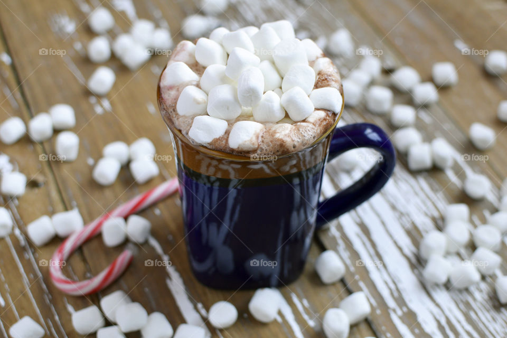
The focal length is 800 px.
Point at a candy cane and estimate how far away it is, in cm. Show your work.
Position in the image: (93, 232)
Opposite edges: (58, 288), (175, 177)
Size in the image = √((175 − 58)² + (288 − 177)²) = 161 px
Actual size ≈ 8.5 cm
Distance from the camera = focal length × actual size / size in the image = 800 × 8.5 / 161 = 42.2 cm
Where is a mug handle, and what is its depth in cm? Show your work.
Position in the image: (369, 178)
Opposite edges: (319, 226), (377, 126)
Size in the image = √((377 − 319)² + (226 − 126)²) = 116 px
Actual size ≈ 5.5 cm
Distance from the camera = focal length × actual size / size in the image = 800 × 5.5 / 116 = 37.9 cm
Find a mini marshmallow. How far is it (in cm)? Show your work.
Position in the image: (177, 75)
Opposite edges: (160, 78), (196, 74)
Size in the image = √((196 − 160)² + (78 − 74)²) = 36 px
Actual size ≈ 1.6 cm
Distance from the camera = focal length × actual size / size in the image = 800 × 1.6 / 36 = 35.6 cm
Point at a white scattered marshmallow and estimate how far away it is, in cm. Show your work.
Position in the image: (87, 320)
Opposite edges: (72, 324), (103, 316)
Size in the image = √((103 − 72)² + (324 − 316)²) = 32 px
Actual size ≈ 1.6 cm
Distance from the camera = focal length × actual size / size in the image = 800 × 1.6 / 32 = 40.0 cm
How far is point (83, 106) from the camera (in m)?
0.491
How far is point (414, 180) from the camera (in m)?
0.469
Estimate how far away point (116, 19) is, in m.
0.542
